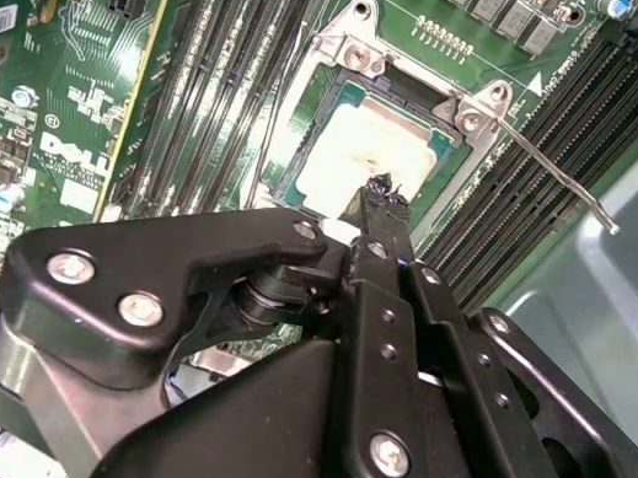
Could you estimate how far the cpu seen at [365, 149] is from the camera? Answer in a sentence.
Its depth is about 176 mm.
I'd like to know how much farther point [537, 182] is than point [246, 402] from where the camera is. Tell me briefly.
120 mm farther.
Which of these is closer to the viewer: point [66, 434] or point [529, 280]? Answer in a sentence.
Point [66, 434] is nearer.
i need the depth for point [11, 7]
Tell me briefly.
Around 134 mm.
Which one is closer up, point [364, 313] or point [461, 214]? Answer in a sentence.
Point [364, 313] is closer.
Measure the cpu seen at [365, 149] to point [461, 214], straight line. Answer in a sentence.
I'd say 52 mm.
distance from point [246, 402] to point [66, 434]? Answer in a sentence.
I get 24 mm.
